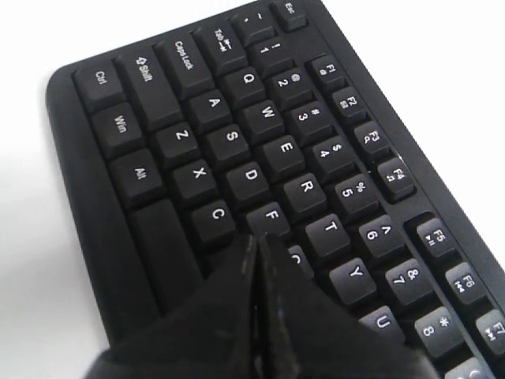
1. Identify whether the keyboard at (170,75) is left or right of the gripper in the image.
The lateral correction needed for the keyboard at (170,75) is to the left.
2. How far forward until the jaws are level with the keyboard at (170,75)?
Along the tool axis, the keyboard at (170,75) sits beyond the tool tip by 8.0 centimetres.
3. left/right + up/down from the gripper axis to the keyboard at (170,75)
Aligning the claw with the keyboard at (170,75) in the end effector's frame takes 3.8 centimetres to the left and 5.4 centimetres up.
